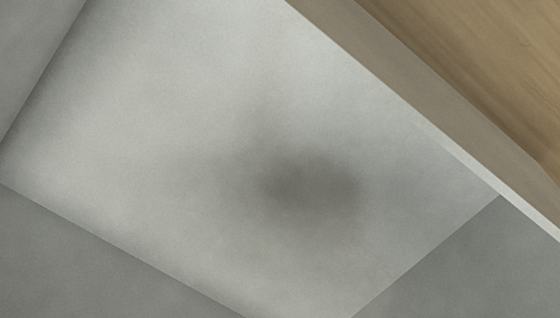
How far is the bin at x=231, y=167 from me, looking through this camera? 21.6 cm
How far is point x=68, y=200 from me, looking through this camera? 22.9 cm
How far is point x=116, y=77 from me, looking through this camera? 19.7 cm
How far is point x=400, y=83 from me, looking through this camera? 11.6 cm
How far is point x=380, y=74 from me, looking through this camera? 10.6 cm
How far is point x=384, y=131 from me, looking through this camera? 20.2 cm
